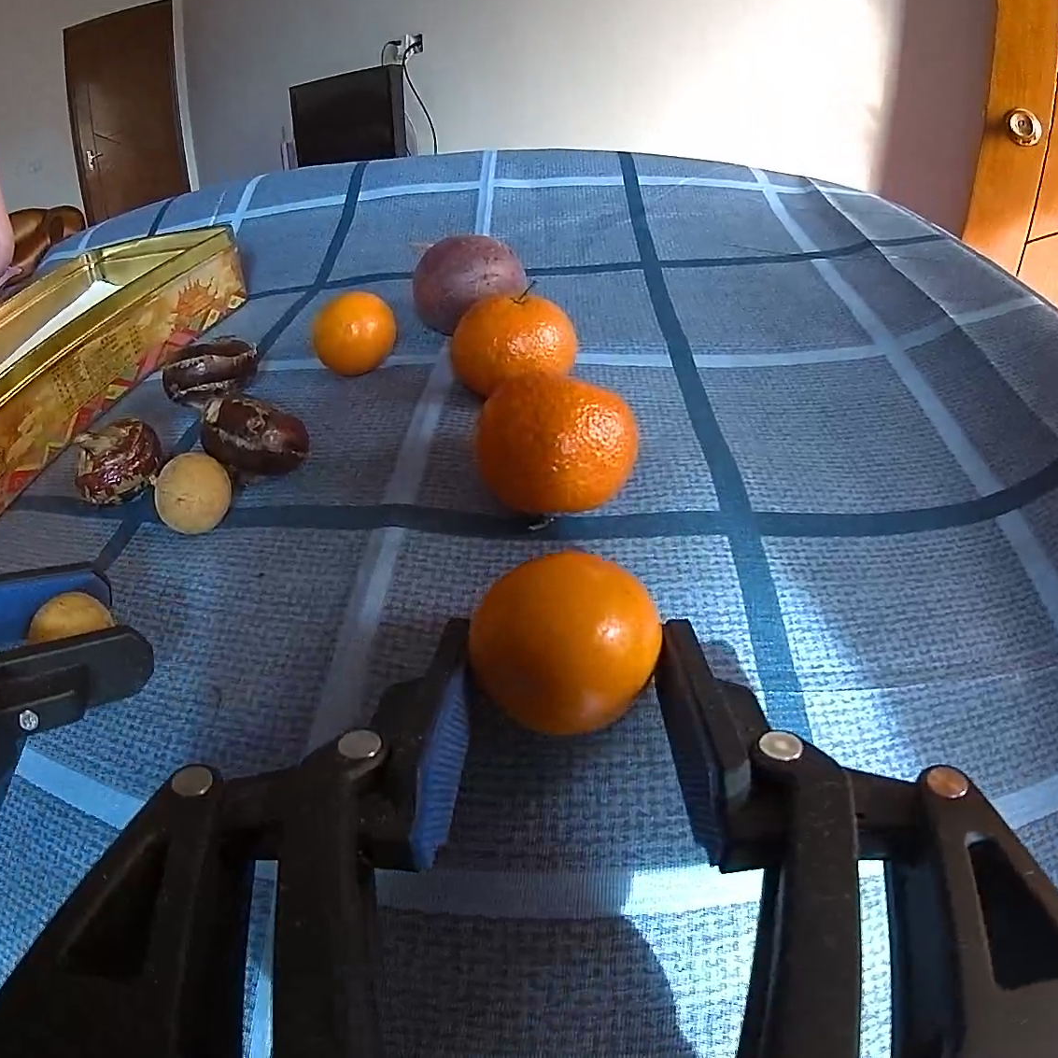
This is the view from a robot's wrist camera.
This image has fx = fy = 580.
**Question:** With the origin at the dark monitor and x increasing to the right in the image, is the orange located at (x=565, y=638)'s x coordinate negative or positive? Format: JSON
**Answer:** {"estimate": "positive"}

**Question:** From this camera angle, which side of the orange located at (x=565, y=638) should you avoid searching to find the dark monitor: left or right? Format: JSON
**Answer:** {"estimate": "right"}

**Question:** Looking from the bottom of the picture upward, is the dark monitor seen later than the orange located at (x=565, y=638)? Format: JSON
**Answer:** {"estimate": "yes"}

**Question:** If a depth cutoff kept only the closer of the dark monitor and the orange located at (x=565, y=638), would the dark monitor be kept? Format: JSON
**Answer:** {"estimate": "no"}

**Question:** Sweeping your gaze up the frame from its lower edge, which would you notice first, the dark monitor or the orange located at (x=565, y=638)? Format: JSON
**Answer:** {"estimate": "the orange"}

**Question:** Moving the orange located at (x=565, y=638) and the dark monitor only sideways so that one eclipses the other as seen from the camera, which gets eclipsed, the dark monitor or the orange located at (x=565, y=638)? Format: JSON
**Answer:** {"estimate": "the dark monitor"}

